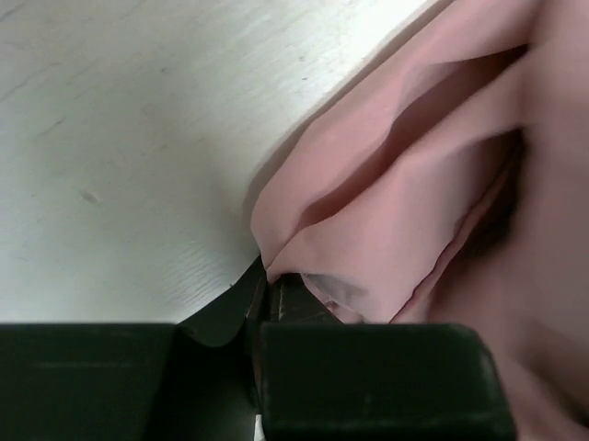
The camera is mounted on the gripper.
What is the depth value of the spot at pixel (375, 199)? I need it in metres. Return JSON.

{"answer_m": 0.124}

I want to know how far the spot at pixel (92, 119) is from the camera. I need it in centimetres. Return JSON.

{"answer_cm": 8.2}

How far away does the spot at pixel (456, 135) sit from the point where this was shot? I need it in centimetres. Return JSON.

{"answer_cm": 11.6}

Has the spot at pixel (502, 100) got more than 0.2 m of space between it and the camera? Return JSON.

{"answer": false}

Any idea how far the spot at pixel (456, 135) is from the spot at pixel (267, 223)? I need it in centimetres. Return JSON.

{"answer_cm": 6.8}

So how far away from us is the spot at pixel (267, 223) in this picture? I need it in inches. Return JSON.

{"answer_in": 4.9}

